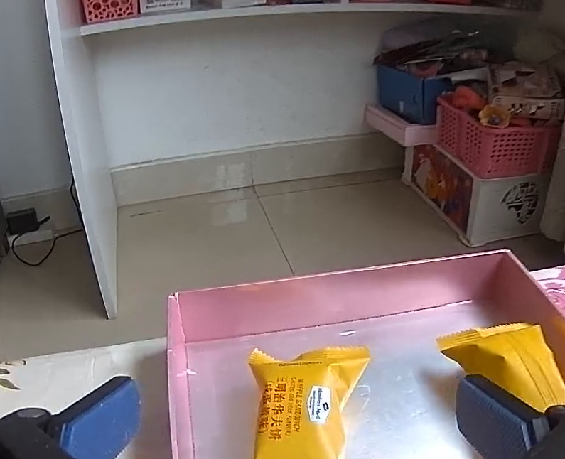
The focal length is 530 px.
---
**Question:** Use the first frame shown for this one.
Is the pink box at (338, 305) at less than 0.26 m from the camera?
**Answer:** no

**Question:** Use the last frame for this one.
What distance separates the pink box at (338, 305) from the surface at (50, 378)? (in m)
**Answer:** 0.21 m

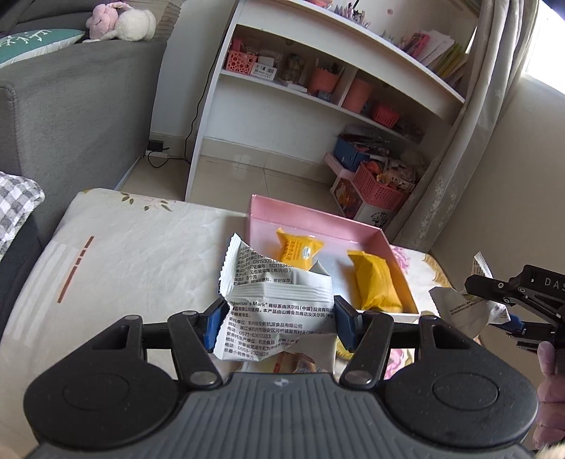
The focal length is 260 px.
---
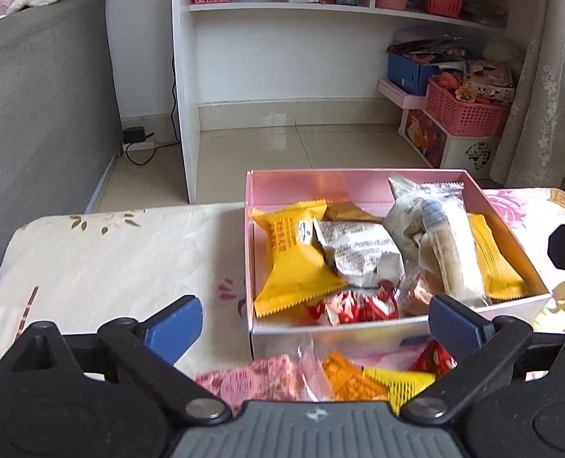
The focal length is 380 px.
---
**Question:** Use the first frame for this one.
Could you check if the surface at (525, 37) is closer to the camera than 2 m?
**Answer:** yes

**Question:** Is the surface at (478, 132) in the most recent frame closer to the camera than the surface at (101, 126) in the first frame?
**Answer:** yes

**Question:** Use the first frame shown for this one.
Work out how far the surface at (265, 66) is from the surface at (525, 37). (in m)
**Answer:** 0.57 m

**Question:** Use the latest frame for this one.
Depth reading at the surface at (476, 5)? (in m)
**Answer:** 0.88 m

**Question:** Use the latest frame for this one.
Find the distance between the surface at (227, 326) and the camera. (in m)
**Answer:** 0.30 m

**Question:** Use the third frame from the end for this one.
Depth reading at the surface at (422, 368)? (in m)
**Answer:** 0.33 m

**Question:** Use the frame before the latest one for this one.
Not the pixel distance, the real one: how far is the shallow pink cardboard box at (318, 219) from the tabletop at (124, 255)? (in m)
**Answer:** 0.31 m

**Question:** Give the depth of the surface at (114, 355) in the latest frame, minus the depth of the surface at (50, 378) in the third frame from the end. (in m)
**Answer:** -0.25 m

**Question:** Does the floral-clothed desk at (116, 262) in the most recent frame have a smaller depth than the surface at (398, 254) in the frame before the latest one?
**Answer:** yes

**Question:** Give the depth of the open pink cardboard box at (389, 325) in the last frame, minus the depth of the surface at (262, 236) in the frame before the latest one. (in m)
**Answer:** -0.16 m

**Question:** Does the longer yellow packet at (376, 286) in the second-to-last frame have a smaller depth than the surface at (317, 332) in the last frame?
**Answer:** no

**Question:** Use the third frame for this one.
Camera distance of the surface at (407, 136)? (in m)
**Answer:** 1.21 m

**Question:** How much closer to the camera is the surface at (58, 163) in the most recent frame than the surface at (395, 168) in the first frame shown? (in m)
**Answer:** 0.68 m

